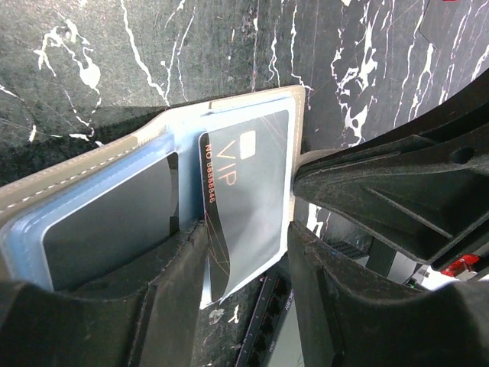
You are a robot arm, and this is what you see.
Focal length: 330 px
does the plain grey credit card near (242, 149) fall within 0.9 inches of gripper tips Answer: no
